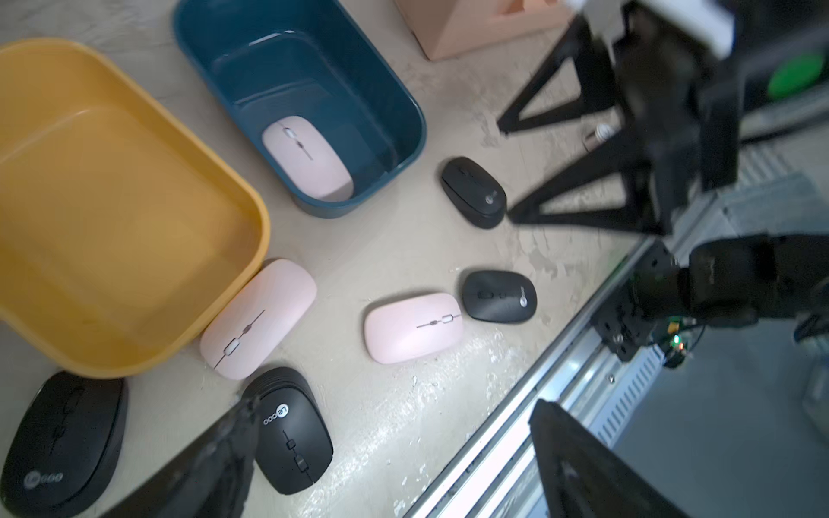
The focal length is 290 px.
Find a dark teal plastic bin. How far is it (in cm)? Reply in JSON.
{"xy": [283, 58], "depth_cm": 34.5}
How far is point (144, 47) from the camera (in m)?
0.302
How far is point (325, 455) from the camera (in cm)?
25.1
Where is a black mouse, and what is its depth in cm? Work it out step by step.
Position in the image: (473, 189)
Endpoints: (446, 165), (501, 220)
Span in the image = sqrt((501 - 446)**2 + (220 - 165)**2) = 78 px
Real span ~ 9.4 cm
Distance from the camera = focal length * real span / span in the image = 290 * 9.4 / 78 = 34.9 cm
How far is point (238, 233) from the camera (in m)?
0.291
